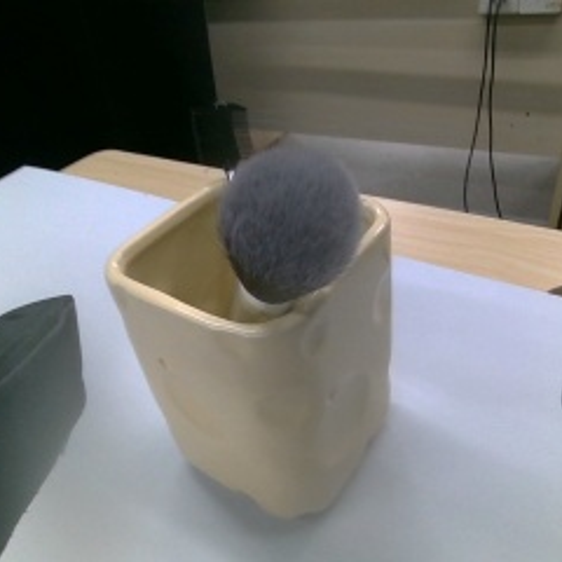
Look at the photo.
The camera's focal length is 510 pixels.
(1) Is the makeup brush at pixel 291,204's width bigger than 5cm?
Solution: No.
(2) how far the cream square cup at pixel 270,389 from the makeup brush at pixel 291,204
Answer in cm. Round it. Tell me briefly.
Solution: Best guess: 6cm.
